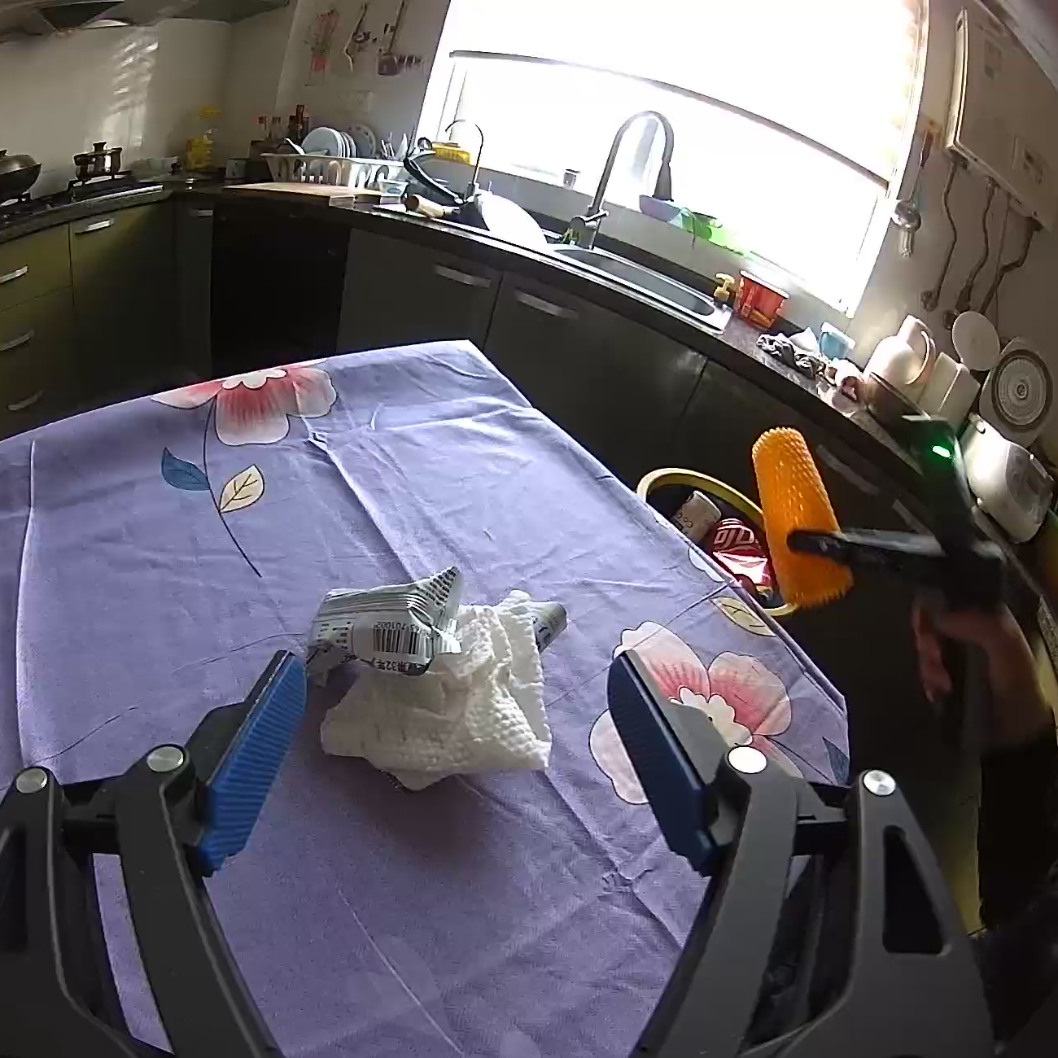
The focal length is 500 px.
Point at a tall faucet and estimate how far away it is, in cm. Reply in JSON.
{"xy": [596, 215], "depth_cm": 100.3}
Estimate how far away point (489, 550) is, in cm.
33.7
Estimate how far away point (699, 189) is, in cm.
100.3
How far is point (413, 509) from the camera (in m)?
0.351
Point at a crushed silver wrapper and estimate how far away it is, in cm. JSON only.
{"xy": [391, 623], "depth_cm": 21.5}
